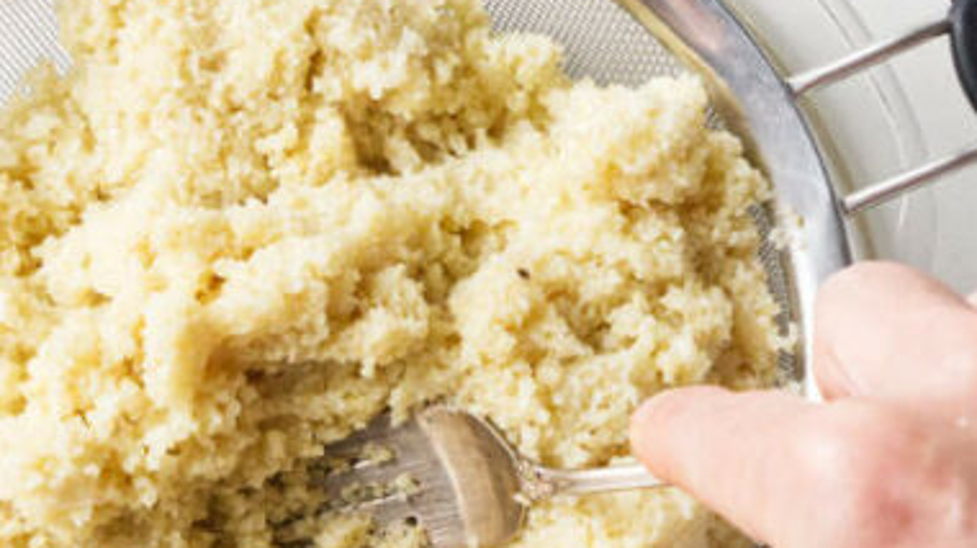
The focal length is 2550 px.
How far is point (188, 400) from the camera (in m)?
0.431
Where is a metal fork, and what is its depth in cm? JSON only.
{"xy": [433, 492], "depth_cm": 45.0}
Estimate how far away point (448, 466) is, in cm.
44.3
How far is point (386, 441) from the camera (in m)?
0.454
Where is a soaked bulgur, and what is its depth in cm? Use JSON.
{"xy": [253, 346], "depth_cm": 43.7}
